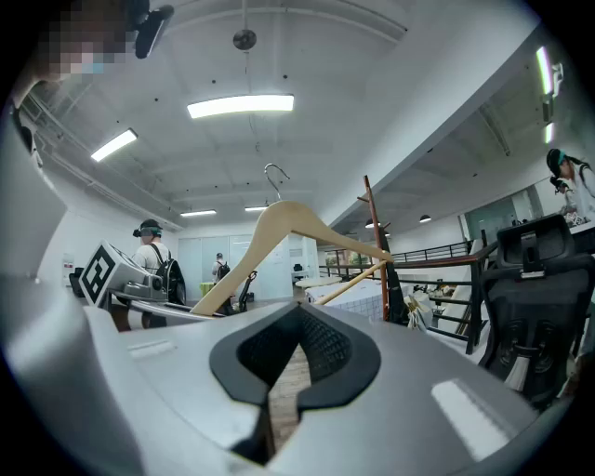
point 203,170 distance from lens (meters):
3.19
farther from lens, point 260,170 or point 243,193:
point 243,193
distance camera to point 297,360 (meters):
1.34
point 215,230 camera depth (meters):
4.90
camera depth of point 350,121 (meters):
2.23
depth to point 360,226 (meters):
6.51
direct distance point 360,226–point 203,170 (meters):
6.63
